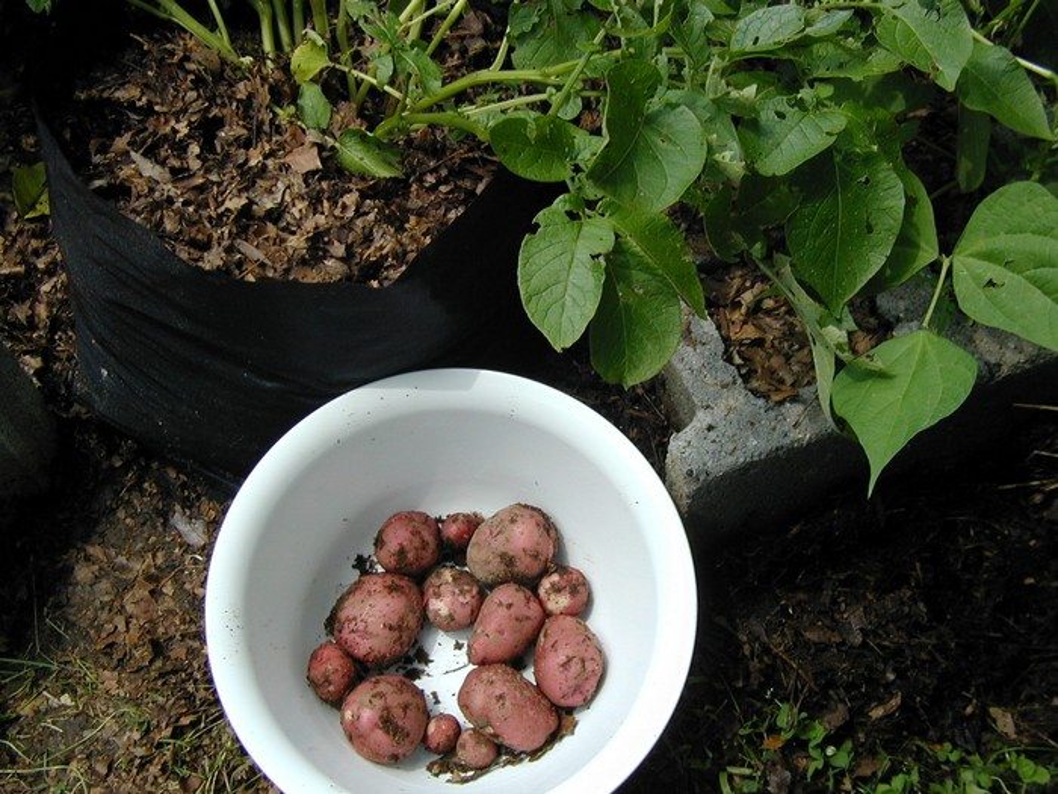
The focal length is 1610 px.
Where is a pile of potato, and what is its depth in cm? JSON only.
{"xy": [452, 604], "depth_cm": 115.6}
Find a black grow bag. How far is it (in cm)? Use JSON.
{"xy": [274, 333], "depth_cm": 114.0}
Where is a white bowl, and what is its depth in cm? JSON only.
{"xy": [446, 474], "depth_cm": 120.0}
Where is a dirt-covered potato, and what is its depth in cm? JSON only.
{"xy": [507, 707], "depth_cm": 109.2}
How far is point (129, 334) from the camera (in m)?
1.19
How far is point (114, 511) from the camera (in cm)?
129.7
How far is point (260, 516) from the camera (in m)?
1.09
